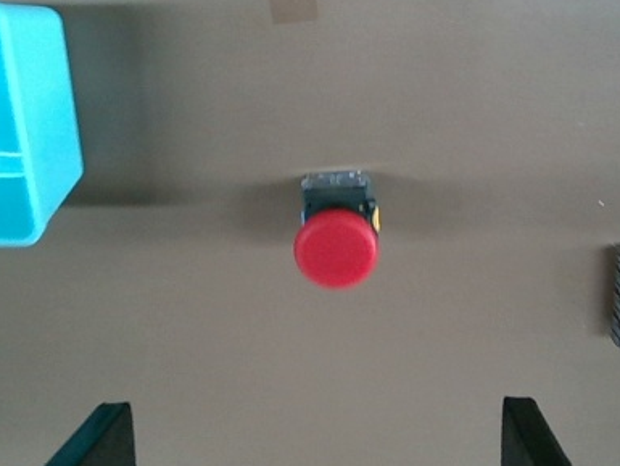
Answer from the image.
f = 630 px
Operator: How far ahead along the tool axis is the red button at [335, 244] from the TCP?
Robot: 0.132 m.
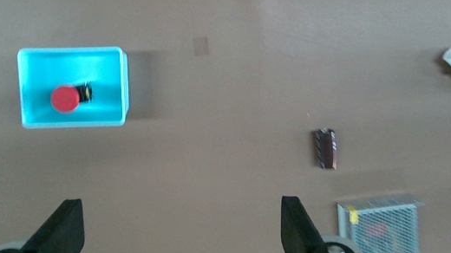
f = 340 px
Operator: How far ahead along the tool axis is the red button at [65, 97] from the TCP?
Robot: 0.286 m.
